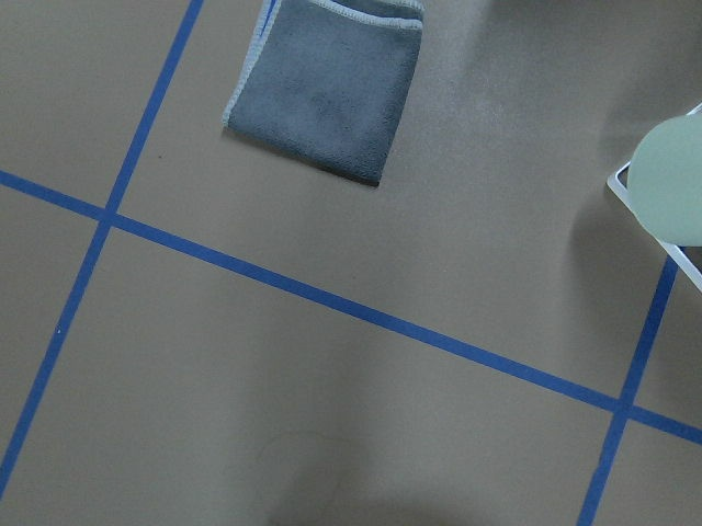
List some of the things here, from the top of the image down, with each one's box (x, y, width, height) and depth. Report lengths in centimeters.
gray cloth: [223, 0, 200, 185]; 37.0 cm
white rack: [608, 103, 94, 188]; 35.6 cm
light green plate: [627, 115, 75, 130]; 27.6 cm

